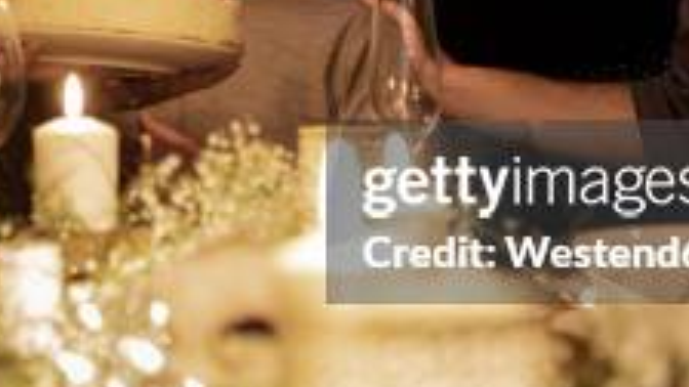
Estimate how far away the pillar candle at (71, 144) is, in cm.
158.8
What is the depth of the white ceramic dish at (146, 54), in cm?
202.7
